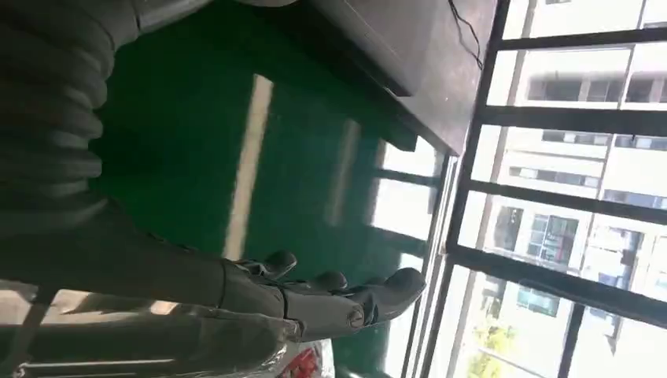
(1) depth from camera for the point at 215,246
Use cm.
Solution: About 33.1 cm.
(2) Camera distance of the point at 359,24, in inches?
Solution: Somewhere near 12.4 in.
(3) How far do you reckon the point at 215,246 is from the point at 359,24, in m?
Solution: ~0.252 m
